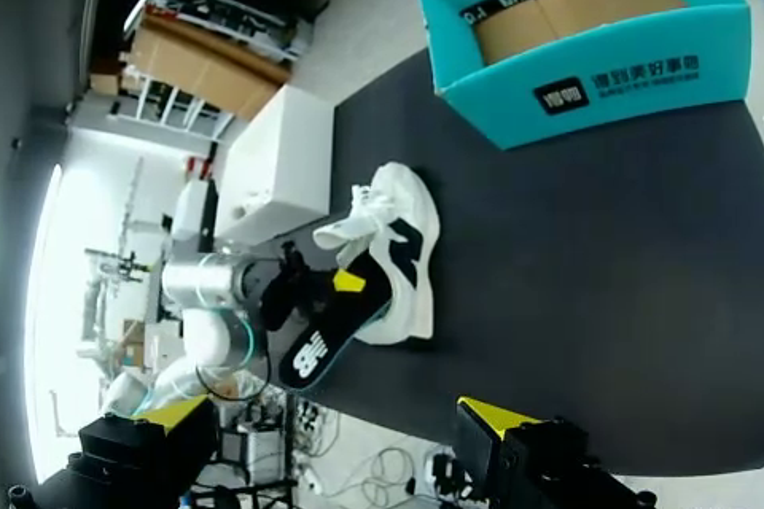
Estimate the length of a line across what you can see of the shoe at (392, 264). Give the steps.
Actual span ≈ 25.3 cm
Edge pixels: (359, 186), (424, 338)
Span in the image = √((424 - 359)² + (338 - 186)²) = 165 px
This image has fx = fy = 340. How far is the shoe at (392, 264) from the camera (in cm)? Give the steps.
Depth = focal length · actual span / span in the image = 340 · 25.3 / 165 = 52.1 cm
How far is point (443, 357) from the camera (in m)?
0.45
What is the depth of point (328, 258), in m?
0.70
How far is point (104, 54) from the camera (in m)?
3.16
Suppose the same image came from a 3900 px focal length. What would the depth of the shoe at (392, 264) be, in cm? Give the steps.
Depth = focal length · actual span / span in the image = 3900 · 25.3 / 165 = 598.0 cm
